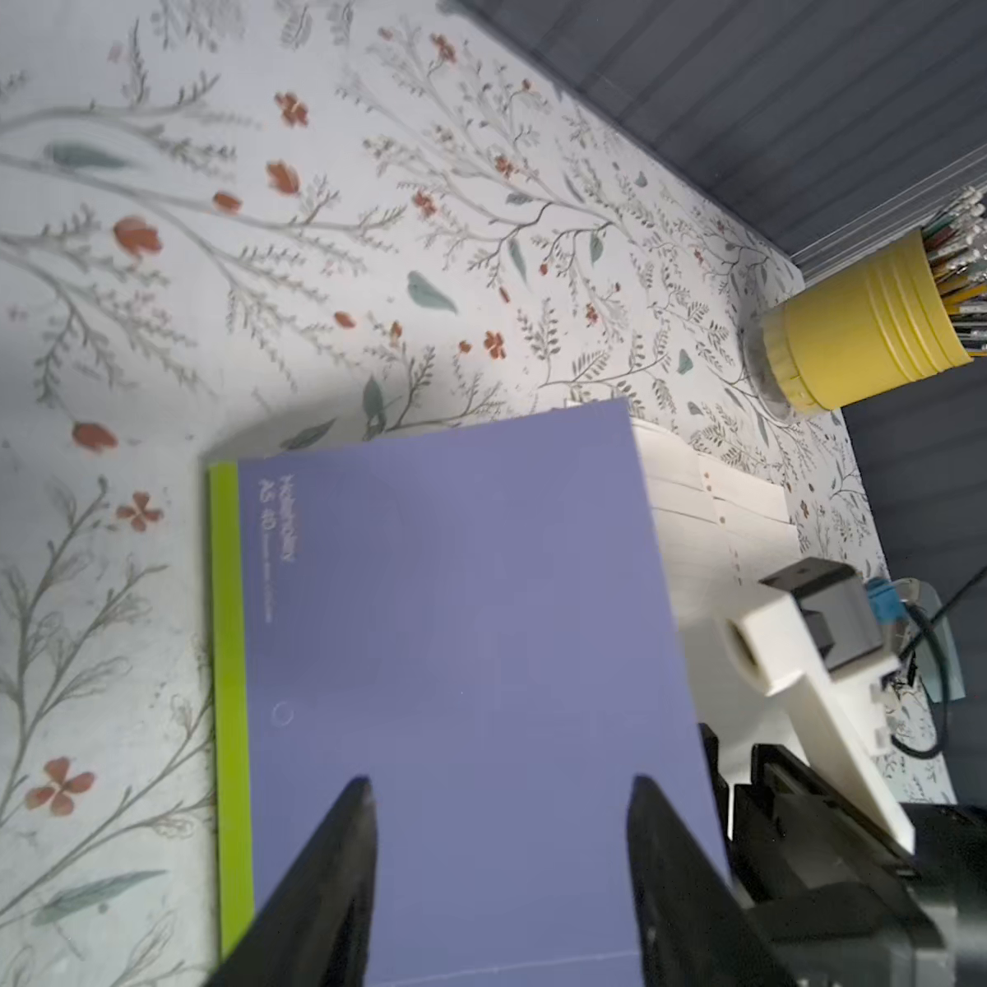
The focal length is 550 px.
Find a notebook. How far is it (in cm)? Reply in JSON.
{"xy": [448, 649], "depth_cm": 17.2}
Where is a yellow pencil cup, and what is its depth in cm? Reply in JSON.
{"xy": [859, 337], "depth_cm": 46.9}
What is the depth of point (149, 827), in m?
0.162
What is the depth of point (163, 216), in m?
0.209
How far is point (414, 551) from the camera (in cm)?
18.1
